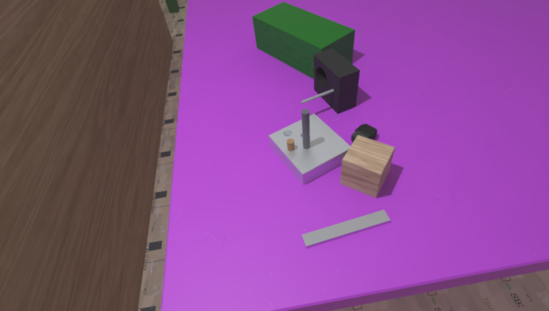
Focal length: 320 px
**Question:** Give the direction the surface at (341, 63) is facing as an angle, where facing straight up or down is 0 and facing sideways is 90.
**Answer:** 0°

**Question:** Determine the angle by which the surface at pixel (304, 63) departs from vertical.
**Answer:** 0°

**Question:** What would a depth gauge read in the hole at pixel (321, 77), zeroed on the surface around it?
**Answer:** 0.5 in

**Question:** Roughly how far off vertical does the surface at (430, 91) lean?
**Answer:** 90°

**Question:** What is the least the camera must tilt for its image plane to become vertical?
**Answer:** 47°

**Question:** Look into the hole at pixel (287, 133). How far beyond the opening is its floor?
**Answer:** 0.3 in

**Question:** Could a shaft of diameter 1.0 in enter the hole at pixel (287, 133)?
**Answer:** No

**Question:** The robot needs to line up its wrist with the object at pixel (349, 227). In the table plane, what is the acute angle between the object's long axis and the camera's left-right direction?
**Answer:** 16°

